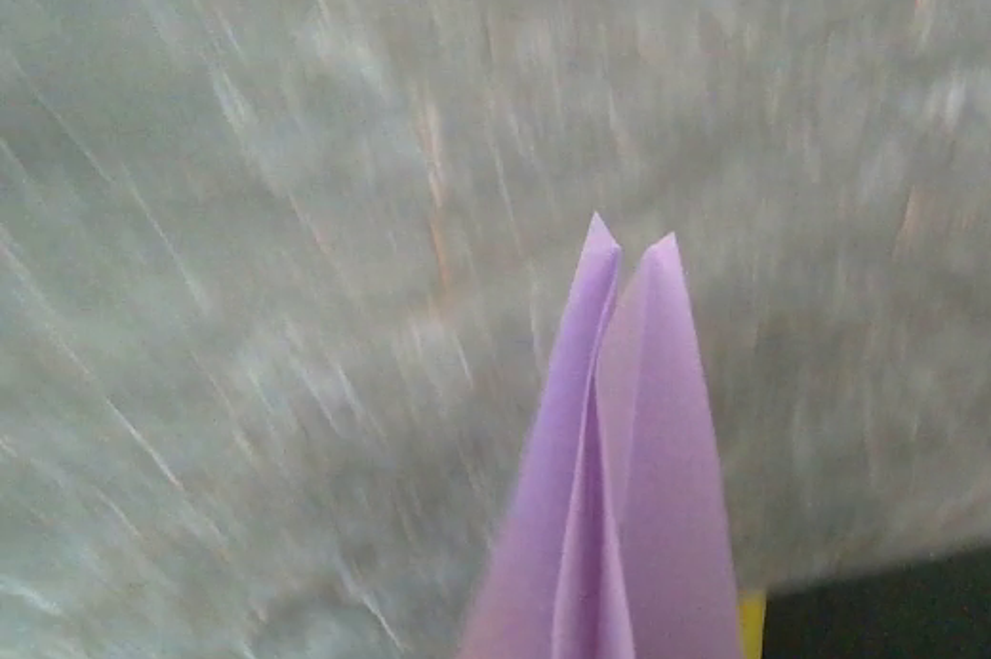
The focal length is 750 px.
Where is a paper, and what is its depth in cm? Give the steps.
Location: (606, 579)
Endpoints: (505, 521), (735, 593)
Span in pixels = √((735 − 505)² + (593 − 521)²) = 241 px
True span ≈ 5.2 cm
Depth = focal length × true span / span in pixels = 750 × 5.2 / 241 = 16.2 cm
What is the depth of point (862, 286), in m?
0.171
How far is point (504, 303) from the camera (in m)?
0.149
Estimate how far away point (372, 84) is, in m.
0.143
